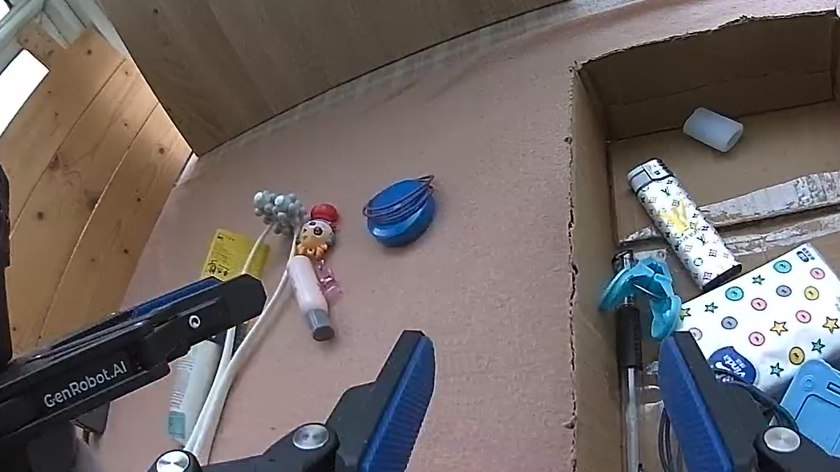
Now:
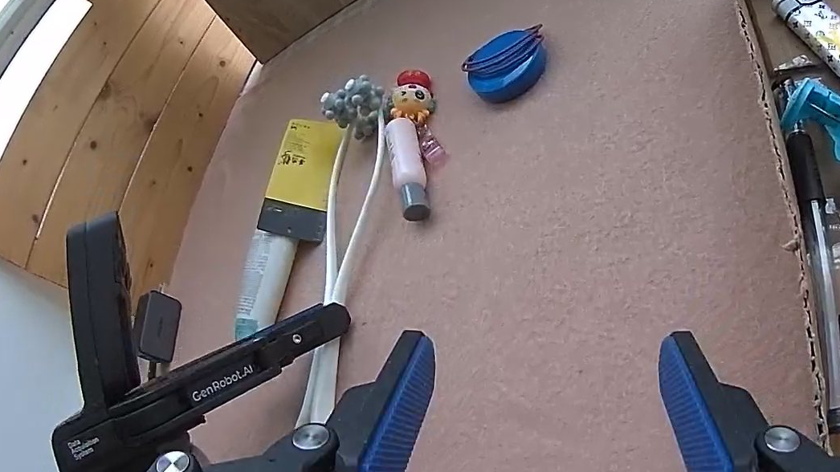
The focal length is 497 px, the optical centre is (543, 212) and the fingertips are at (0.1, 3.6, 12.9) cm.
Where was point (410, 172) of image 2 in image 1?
[313, 301]
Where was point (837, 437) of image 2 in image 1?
out of view
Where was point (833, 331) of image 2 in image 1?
out of view
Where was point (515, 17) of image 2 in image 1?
[416, 157]
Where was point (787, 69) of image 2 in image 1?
[631, 241]
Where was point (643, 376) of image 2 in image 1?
out of view
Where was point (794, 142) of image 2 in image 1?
[622, 313]
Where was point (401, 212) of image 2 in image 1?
[310, 332]
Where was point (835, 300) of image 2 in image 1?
[638, 451]
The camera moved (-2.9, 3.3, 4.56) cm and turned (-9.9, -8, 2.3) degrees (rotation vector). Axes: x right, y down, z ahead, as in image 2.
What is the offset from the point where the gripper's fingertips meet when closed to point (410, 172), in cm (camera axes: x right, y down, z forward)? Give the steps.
In image 1: (313, 301)
Lens distortion: too large to triangulate
Estimated depth ≈ 27.5 cm
Right of the camera ≈ -7.5 cm
Down from the camera ≈ -2.3 cm
Offset = (right, down, depth) - fingertips = (-7.5, -2.3, 27.5) - (0.1, 3.6, 12.9) = (-7.6, -5.9, 14.6) cm
Between the fingers? no
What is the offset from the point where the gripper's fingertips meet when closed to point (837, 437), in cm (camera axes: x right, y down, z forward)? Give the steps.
In image 1: out of view, so can't triangulate
Estimated depth ≈ 12.7 cm
Right of the camera ≈ 9.4 cm
Down from the camera ≈ 7.2 cm
Offset = (right, down, depth) - fingertips = (9.4, 7.2, 12.7) - (0.1, 3.6, 12.9) = (9.3, 3.6, -0.2) cm
Between the fingers? no
